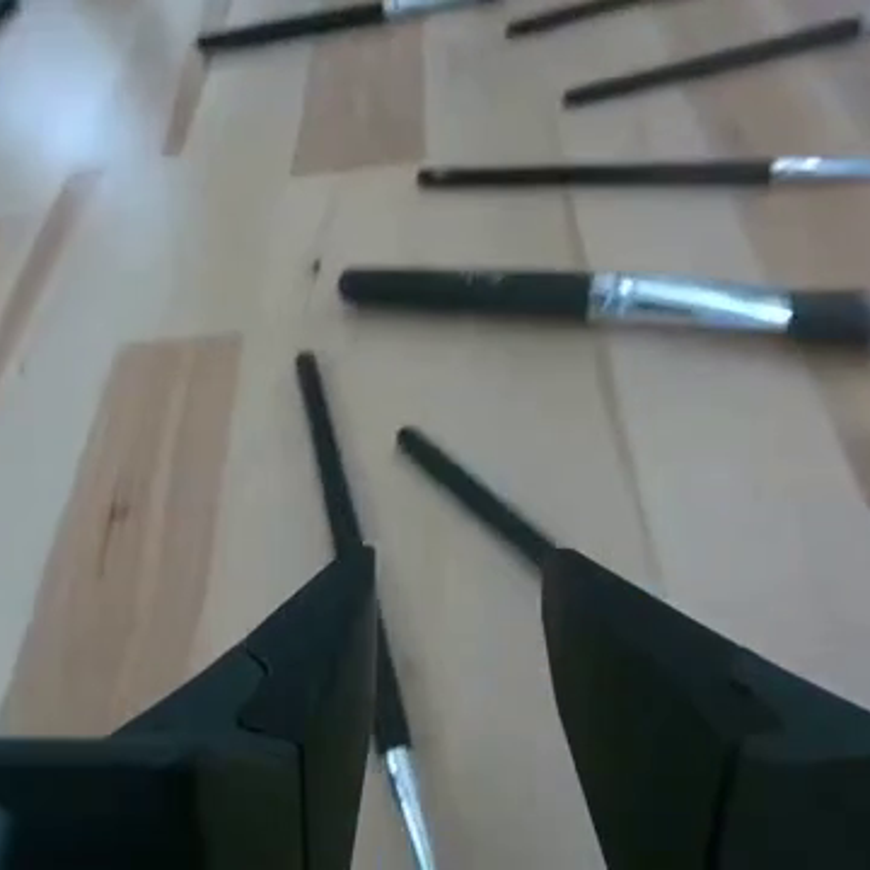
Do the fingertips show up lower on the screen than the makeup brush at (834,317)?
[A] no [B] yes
B
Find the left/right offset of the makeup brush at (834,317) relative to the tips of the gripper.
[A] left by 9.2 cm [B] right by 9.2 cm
B
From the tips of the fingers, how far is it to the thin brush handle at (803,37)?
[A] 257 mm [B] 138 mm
A
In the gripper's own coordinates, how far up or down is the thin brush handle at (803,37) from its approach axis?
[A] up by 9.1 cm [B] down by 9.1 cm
A
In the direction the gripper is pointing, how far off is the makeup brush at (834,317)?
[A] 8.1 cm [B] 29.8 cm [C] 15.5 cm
A
